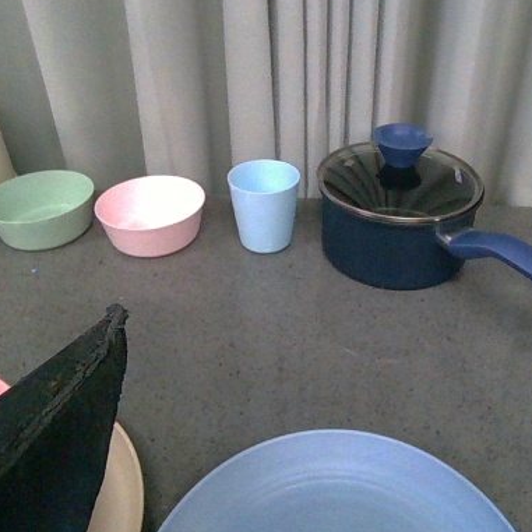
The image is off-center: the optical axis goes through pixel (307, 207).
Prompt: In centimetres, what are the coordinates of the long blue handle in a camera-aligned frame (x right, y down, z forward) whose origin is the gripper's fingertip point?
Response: 13.7, 0.9, 38.8

